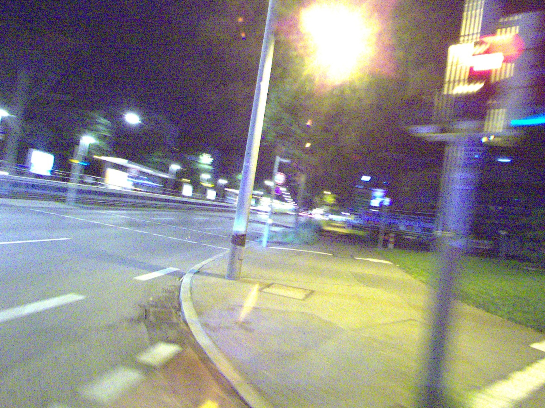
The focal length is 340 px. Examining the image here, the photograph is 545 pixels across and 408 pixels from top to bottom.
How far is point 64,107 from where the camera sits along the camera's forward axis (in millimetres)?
40623

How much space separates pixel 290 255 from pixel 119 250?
18.7ft

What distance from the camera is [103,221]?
14.4 meters

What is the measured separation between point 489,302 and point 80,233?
11151mm

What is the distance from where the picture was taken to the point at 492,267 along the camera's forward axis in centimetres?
1325

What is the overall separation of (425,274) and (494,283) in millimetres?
1989

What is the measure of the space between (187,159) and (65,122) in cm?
3524

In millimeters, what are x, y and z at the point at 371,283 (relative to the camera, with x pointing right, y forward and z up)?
(2416, 8149, -1887)

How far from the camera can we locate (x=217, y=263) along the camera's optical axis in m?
8.59

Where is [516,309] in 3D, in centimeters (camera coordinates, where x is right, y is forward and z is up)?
(507, 685, -211)

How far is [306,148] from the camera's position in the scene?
19753 millimetres

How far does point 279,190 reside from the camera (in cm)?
1713

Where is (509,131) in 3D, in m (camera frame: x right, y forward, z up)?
(1.72, 2.43, 0.51)

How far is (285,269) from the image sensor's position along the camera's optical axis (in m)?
8.81

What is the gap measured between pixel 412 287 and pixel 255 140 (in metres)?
5.35

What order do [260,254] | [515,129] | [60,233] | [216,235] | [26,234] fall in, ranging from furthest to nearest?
[216,235]
[260,254]
[60,233]
[26,234]
[515,129]

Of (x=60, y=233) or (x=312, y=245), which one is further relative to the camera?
(x=312, y=245)

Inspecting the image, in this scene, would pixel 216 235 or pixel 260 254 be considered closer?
pixel 260 254

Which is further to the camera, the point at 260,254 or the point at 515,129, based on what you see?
the point at 260,254

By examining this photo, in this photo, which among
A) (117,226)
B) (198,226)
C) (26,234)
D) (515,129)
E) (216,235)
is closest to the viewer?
(515,129)

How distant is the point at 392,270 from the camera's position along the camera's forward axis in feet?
36.9

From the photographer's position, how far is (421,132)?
2.64 meters

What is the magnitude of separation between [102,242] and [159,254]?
1.77 meters
